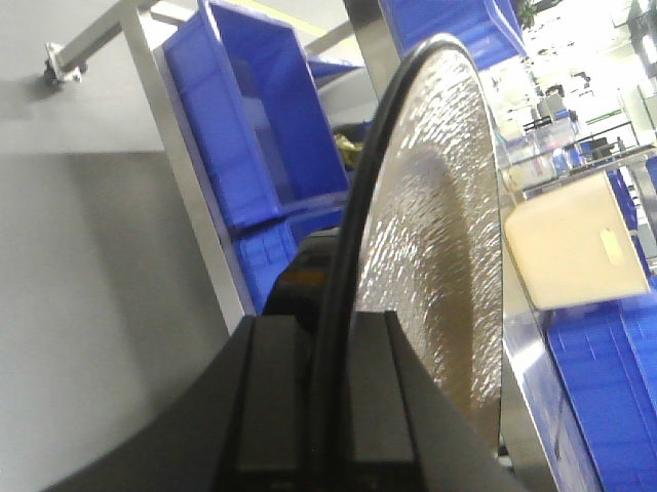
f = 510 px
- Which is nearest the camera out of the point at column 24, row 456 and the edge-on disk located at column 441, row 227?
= edge-on disk located at column 441, row 227
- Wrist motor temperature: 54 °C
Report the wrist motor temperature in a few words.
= 54 °C
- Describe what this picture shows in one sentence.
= A tilted wrist-camera view shows a large, dark-rimmed round object close to the lens, with blue plastic bins and metal framing behind it.
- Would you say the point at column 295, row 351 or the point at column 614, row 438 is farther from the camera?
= point at column 614, row 438
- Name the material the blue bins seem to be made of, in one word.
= Plastic
